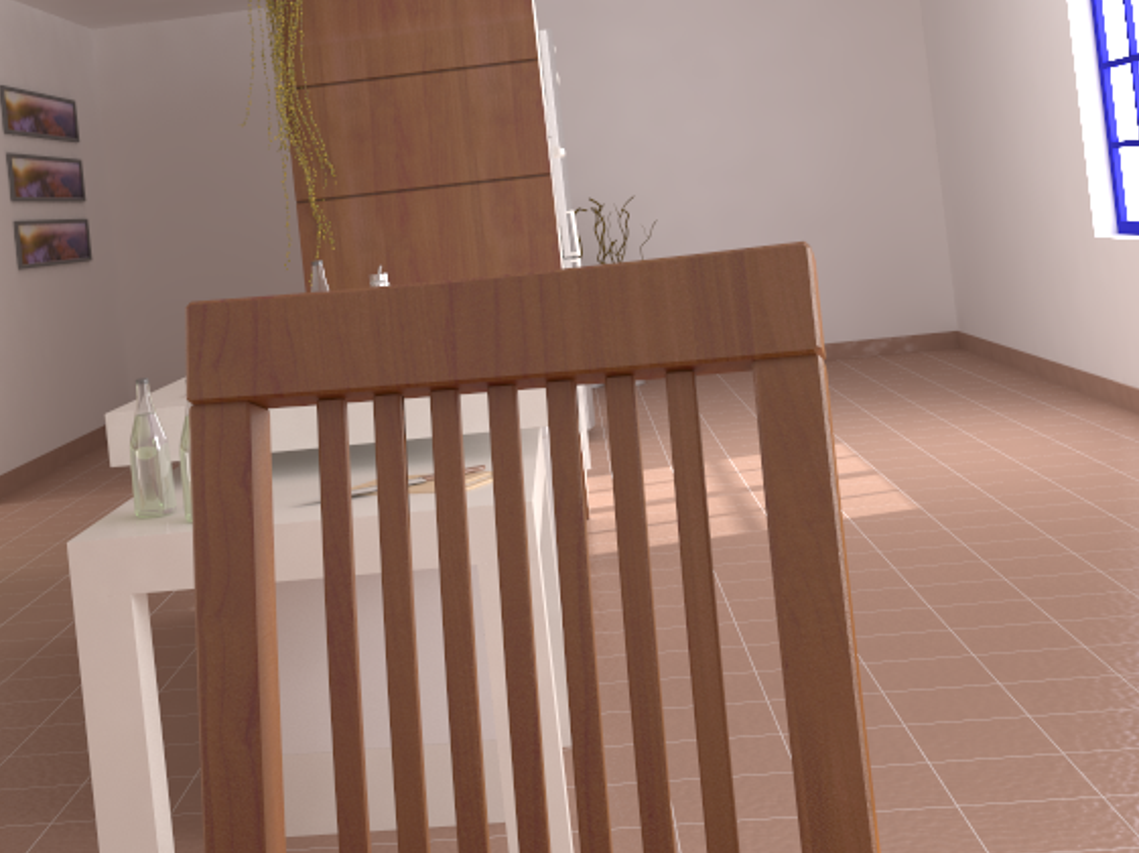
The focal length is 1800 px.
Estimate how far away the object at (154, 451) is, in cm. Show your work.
Edge pixels: (146, 379), (156, 517)
Real size ≈ 23.4 cm
Size in pixels = √((156 − 146)² + (517 − 379)²) = 138 px
Depth = focal length × real size ÷ size in pixels = 1800 × 23.4 ÷ 138 = 305.2 cm
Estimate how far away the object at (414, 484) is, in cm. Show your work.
Edge pixels: (310, 491), (492, 477)
Real size ≈ 30.6 cm
Size in pixels = √((492 − 310)² + (491 − 477)²) = 183 px
Depth = focal length × real size ÷ size in pixels = 1800 × 30.6 ÷ 183 = 301.0 cm
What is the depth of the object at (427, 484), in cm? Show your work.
Edge pixels: (351, 495), (491, 475)
Real size ≈ 24.0 cm
Size in pixels = √((491 − 351)² + (495 − 475)²) = 141 px
Depth = focal length × real size ÷ size in pixels = 1800 × 24.0 ÷ 141 = 306.4 cm
